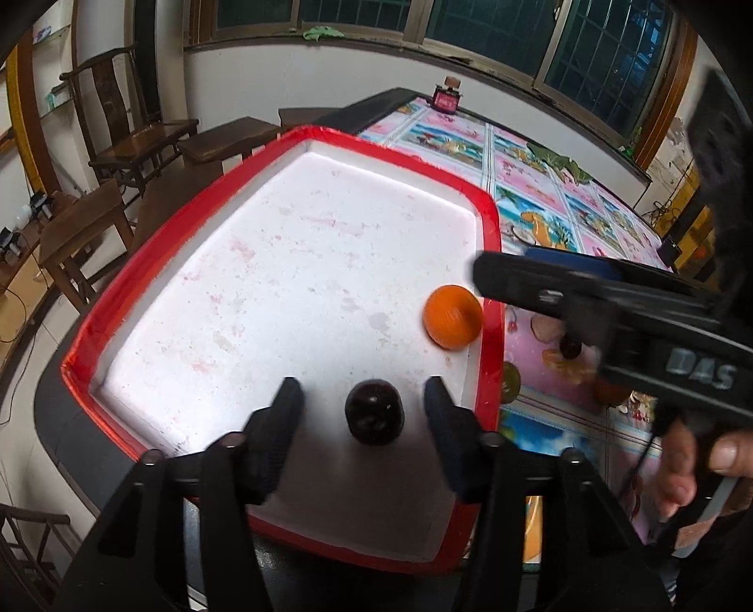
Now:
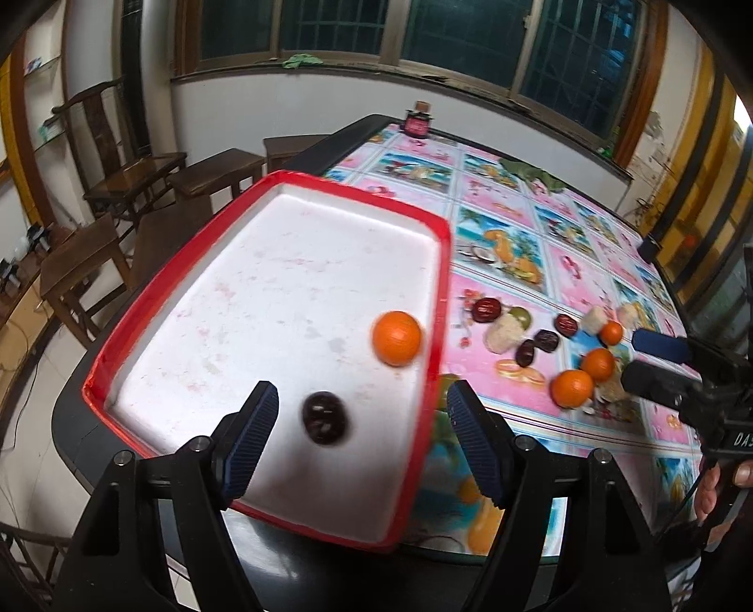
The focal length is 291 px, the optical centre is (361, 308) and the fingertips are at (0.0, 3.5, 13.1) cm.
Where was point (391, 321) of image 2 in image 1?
[449, 297]
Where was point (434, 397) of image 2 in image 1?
[497, 388]
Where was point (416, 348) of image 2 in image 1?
[475, 330]
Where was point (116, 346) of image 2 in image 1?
[106, 315]
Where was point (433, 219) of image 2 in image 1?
[475, 191]
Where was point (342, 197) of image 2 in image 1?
[378, 159]
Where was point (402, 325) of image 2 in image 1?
[461, 302]
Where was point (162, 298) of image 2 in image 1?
[165, 258]
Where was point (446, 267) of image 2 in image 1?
[492, 243]
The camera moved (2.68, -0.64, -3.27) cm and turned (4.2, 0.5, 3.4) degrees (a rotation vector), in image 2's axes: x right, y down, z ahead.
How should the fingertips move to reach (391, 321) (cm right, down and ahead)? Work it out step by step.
In image 1: (449, 297)
Lens distortion: small
With the camera's turn undone = (449, 297) rotated by (-4.2, -0.5, -3.4) degrees = (446, 313)
Shift in x = 446 − 391 = 55 px
Pixels from centre = 446 − 361 = 85 px
Depth = (focal length × move right − pixels from centre × move ahead) / shift = (291 × 2.68 − 85 × (-3.27)) / 55 = (779.88 − (-277.95)) / 55 = 1057.83 / 55 = 19.2 cm
Right of the camera = (x − centre x) × depth / focal length = (391 − 361) × 19.2 / 291 = 2.0 cm
Down from the camera = (y − centre y) × depth / focal length = (321 − 308) × 19.2 / 291 = 0.9 cm
From the fingertips = (right, down, depth) − fingertips = (2.0, 0.9, 19.2) − (0.0, 3.5, 13.1) = (2.0, -2.6, 6.1) cm
Would the fingertips close on that exact spot? no
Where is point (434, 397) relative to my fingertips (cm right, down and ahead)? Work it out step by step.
In image 1: (497, 388)
Lens distortion: too large to triangulate
Estimated depth ≈ 16.1 cm
Right of the camera ≈ 4.3 cm
Down from the camera ≈ 5.2 cm
From the fingertips = (right, down, depth) − fingertips = (4.3, 5.2, 16.1) − (0.0, 3.5, 13.1) = (4.3, 1.7, 3.0) cm
Would the fingertips close on that exact spot? no
